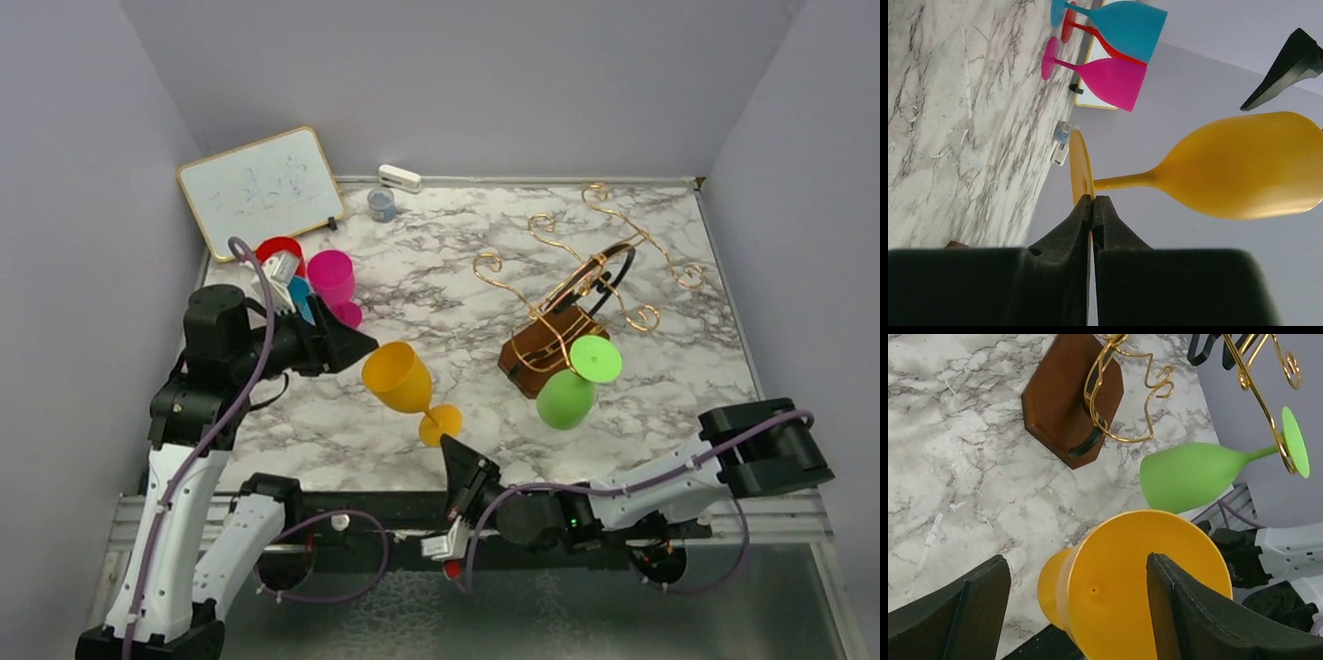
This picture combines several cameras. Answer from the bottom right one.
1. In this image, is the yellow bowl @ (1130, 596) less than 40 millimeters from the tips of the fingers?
No.
